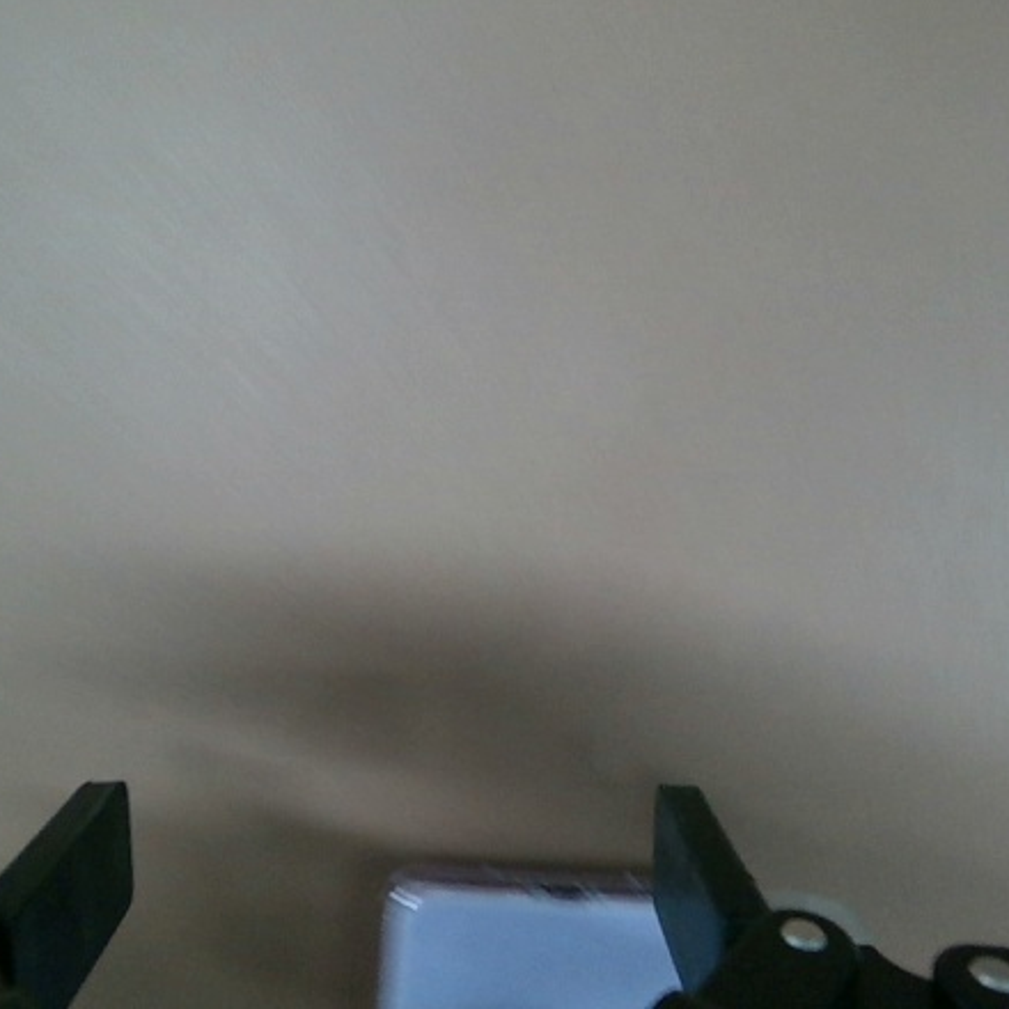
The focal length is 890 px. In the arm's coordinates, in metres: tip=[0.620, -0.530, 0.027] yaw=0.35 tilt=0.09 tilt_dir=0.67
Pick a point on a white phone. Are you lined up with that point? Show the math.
White phone: at (475, 939)
Going straight down, the gripper lands at: (391, 739)
Gap right in the image ≈ 0.017 m
Gap up in the image ≈ -0.041 m
Image right, in the arm's axes = (cos(yaw), sin(yaw)) = (cos(0.35), sin(0.35)) = (0.939, 0.343)
Image up, in the arm's axes = (-sin(yaw), cos(yaw)) = (-0.343, 0.939)
Move = gap right · image right + gap up · image up = 0.017 · (0.939, 0.343) + (-0.041) · (-0.343, 0.939) = (0.030, -0.033) m
New position = tip + move = (0.620, -0.530) + (0.030, -0.033) = (0.650, -0.563) m
Length of the move = √(0.030² + (-0.033)²) = 0.045 m
Lined up (within 0.02 m)? 0.045 ≥ 0.02, so no
